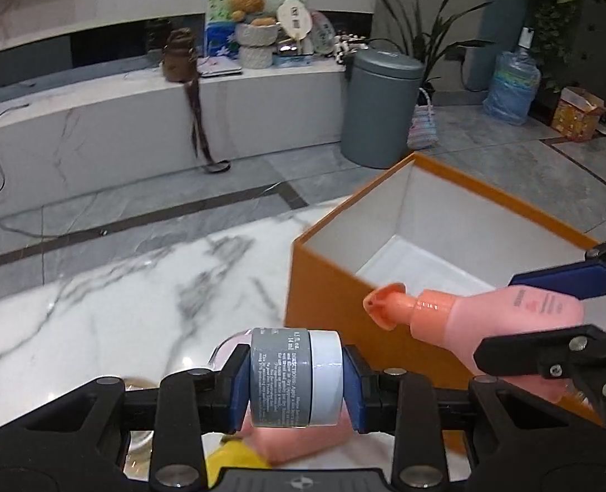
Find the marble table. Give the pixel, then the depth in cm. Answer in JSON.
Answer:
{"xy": [20, 346], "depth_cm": 31.5}

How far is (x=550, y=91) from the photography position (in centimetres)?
211.3

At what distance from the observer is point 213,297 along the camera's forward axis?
0.391 meters

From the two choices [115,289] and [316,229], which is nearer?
[316,229]

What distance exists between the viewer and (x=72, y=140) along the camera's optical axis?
1079 millimetres

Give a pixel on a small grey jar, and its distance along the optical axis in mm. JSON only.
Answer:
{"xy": [295, 379], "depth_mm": 125}

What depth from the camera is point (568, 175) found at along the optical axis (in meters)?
1.717

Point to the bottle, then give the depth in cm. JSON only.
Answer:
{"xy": [493, 319], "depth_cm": 15.3}

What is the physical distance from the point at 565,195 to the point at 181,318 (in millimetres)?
1746

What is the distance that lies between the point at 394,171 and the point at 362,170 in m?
1.098

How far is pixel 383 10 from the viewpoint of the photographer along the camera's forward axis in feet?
5.163

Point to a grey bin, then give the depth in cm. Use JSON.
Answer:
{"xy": [383, 107], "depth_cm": 132.2}

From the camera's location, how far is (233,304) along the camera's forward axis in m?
0.387

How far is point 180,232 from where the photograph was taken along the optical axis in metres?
1.107

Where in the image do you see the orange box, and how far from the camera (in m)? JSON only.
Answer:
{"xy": [331, 286], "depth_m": 0.280}

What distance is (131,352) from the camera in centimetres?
33.2

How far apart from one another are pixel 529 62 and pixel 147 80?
196.3 cm

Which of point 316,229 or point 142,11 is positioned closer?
point 316,229

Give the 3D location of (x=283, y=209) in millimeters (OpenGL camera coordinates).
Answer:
(-57, 107, -1223)

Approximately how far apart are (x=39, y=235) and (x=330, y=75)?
1.103 m

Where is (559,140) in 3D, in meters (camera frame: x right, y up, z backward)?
(1.531, 0.639, -2.077)

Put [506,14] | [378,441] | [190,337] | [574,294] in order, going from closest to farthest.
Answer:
[574,294], [378,441], [190,337], [506,14]
